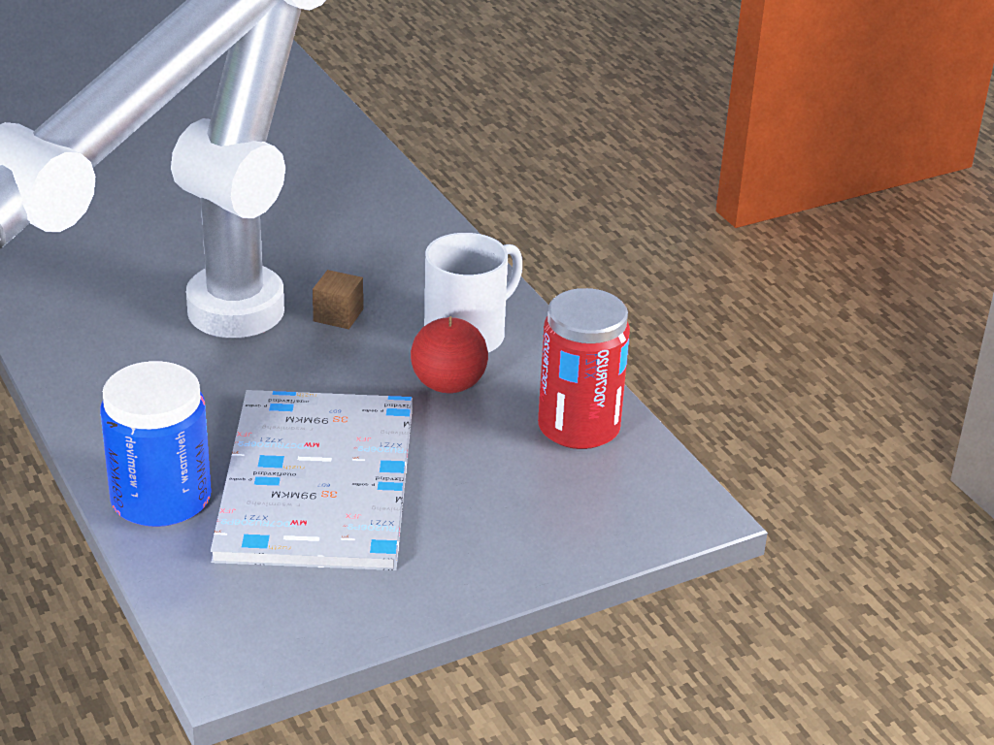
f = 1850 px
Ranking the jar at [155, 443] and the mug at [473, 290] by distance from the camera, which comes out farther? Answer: The mug is more distant.
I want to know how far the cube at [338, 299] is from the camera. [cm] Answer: I'd say 188 cm.
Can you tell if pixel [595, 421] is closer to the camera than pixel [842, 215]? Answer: Yes.
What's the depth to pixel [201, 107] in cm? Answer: Around 228 cm.
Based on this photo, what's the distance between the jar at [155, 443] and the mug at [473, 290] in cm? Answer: 39 cm or so.
